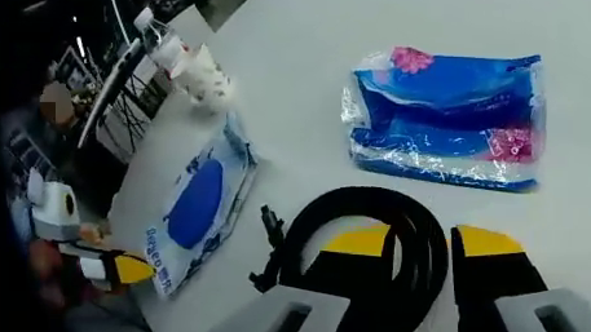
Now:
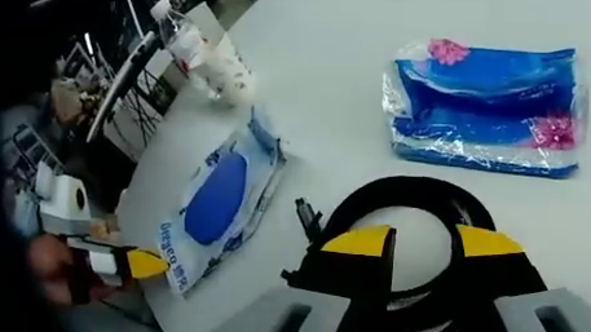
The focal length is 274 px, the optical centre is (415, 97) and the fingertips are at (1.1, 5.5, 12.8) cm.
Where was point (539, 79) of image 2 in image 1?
[496, 90]
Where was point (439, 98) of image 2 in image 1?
[396, 109]
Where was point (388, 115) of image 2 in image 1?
[347, 126]
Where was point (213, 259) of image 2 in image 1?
[195, 260]
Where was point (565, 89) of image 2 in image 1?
[524, 100]
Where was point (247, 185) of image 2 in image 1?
[223, 189]
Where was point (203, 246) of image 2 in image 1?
[185, 249]
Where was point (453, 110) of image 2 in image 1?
[411, 121]
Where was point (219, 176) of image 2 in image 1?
[198, 182]
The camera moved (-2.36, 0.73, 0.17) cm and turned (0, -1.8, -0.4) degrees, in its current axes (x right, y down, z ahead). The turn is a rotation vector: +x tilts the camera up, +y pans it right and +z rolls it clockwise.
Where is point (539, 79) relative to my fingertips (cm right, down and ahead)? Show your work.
In image 1: (496, 90)
Lens distortion: too large to triangulate
Depth: about 15.8 cm
Right of the camera: about 7.8 cm
Down from the camera: about -1.1 cm
From the fingertips = (right, down, depth) - fingertips = (7.8, -1.1, 15.8) - (1.1, 5.5, 12.8) = (6.7, -6.6, 3.0) cm
Between the fingers? no
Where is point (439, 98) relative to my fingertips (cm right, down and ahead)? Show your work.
In image 1: (396, 109)
Lens distortion: small
With the camera's turn undone = (396, 109) rotated by (0, 1.8, 0.4) degrees = (405, 109)
Disparity in x = 405 - 439 = -34 px
Pixels from centre = 405 - 415 = -10 px
Depth = (focal length * move right - pixels from centre * move ahead) / disparity = (274 * (-2.36) - (-10) * 0.17) / (-34) = (-646.64 - (-1.7)) / (-34) = -644.94 / (-34) = 19.0 cm
Right of the camera = (x - centre x) * depth / focal length = (439 - 415) * 19.0 / 274 = 1.7 cm
Down from the camera = (y - centre y) * depth / focal length = (98 - 97) * 19.0 / 274 = 0.1 cm
From the fingertips = (right, down, depth) - fingertips = (1.7, 0.1, 19.0) - (1.1, 5.5, 12.8) = (0.6, -5.4, 6.2) cm
Between the fingers? no
